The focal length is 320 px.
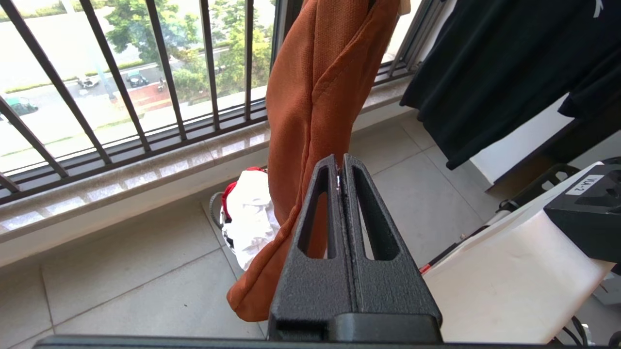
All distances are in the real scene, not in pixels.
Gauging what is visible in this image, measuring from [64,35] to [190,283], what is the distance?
2.578 feet

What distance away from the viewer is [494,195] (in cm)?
163.9

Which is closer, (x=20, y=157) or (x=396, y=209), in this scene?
(x=20, y=157)

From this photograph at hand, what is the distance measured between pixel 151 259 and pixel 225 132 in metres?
0.500

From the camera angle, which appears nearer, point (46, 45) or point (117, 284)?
point (46, 45)

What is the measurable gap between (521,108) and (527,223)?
66.3cm

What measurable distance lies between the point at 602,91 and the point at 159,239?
50.01 inches

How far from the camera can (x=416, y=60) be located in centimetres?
152.3

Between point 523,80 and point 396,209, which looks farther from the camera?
point 396,209

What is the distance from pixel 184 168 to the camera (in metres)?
1.006

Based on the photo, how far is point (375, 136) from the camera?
157.0 cm

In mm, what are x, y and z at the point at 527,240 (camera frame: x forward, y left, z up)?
(235, -162, -45)

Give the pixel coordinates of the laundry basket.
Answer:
[215, 208]

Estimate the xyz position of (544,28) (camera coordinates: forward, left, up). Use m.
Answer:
(0.659, -0.492, 0.324)

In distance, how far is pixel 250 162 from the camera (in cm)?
120.0

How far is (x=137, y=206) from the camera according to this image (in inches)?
40.63

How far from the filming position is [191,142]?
40.21 inches

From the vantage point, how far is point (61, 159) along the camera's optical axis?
35.05 inches
